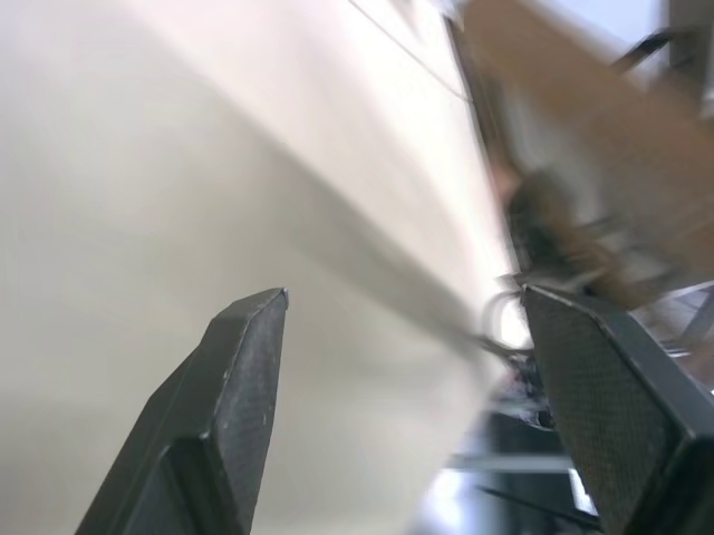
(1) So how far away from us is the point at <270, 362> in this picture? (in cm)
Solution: 8.5 cm
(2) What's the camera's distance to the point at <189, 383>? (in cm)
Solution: 6.3 cm
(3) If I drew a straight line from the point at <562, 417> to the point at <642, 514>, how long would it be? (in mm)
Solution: 20 mm
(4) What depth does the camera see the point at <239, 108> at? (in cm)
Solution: 18.2 cm
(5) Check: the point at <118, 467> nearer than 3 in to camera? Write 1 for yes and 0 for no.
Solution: 1
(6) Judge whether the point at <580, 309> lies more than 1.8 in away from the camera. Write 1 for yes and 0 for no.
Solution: 1
